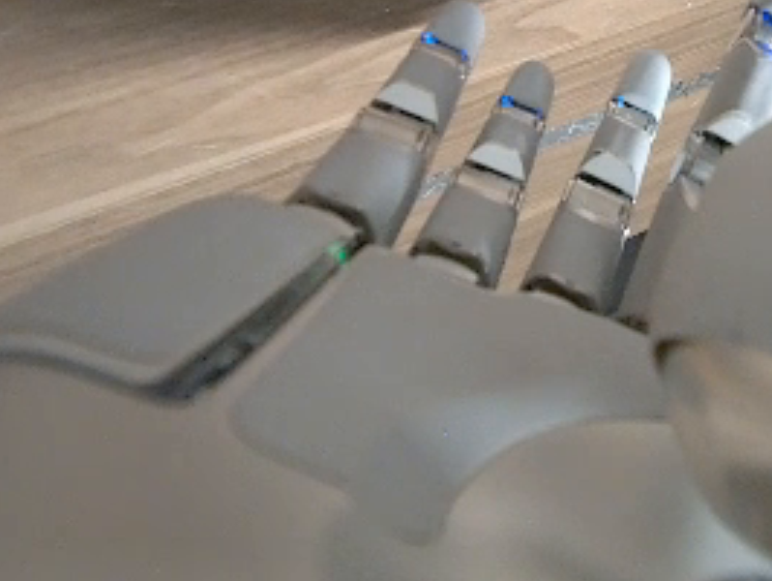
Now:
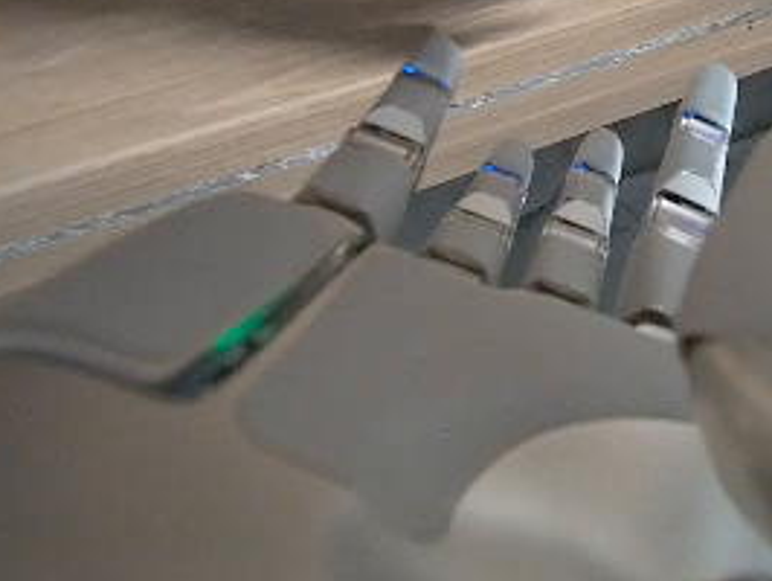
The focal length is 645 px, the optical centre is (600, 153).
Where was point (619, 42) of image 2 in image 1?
[557, 110]
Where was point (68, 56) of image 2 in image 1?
[4, 38]
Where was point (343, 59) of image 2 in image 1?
[275, 90]
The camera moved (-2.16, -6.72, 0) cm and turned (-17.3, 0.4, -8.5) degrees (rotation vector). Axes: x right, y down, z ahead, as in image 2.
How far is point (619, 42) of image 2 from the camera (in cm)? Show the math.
Same point in image 1: (557, 110)
Lens distortion: small, but non-square pixels can throw off triangulation
Depth by eye ≈ 29.2 cm
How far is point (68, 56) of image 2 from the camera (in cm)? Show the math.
Same point in image 1: (4, 38)
Lens distortion: small, but non-square pixels can throw off triangulation
Depth by eye ≈ 12.8 cm
